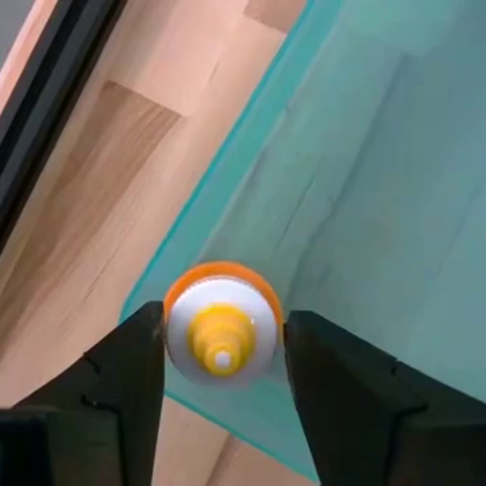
depth to the green tray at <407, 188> - 0.19 m
the green tray lateral offset from jaws - 0.08 m to the right
Fingers up or down in cam image for the green tray - up
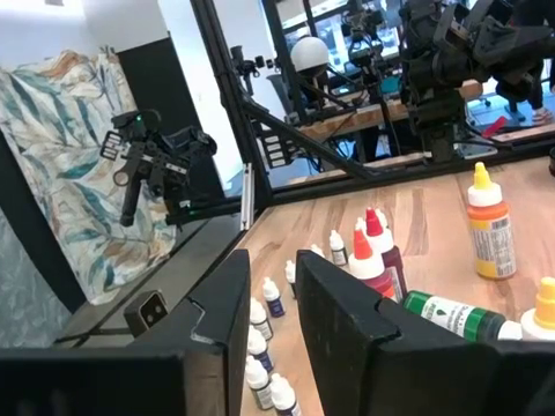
depth to the green bottle at <478, 324> - 0.29 m
the green bottle at <478, 324> lateral offset from jaws - 0.17 m to the right
Fingers up or down in cam image for the green bottle at <478, 324> - down
